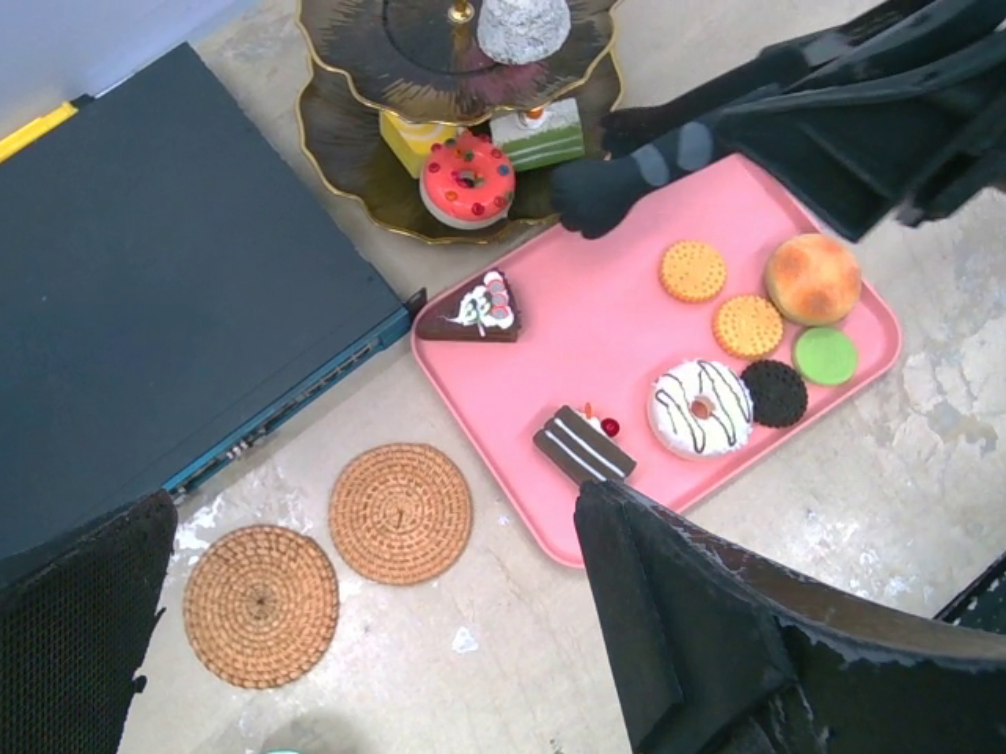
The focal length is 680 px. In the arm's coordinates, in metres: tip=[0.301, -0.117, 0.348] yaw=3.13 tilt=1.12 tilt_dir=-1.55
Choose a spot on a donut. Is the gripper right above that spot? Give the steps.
Donut: at (469, 168)
Spot straight below the gripper: (436, 555)
Gap right in the image ~ 0.027 m
Gap up in the image ~ 0.263 m
Image right, in the arm's axes = (cos(yaw), sin(yaw)) = (cos(3.13), sin(3.13)) = (-1.000, 0.012)
Image up, in the arm's axes = (-sin(yaw), cos(yaw)) = (-0.012, -1.000)
Move = gap right * image right + gap up * image up = 0.027 * (-1.000, 0.012) + 0.263 * (-0.012, -1.000) = (-0.030, -0.263) m
New position = tip + move = (0.301, -0.117) + (-0.030, -0.263) = (0.271, -0.380) m
Distance to move = sqrt((-0.030)**2 + (-0.263)**2) = 0.265 m
Lined up (within 0.02 m)? 0.265 >= 0.02, so no
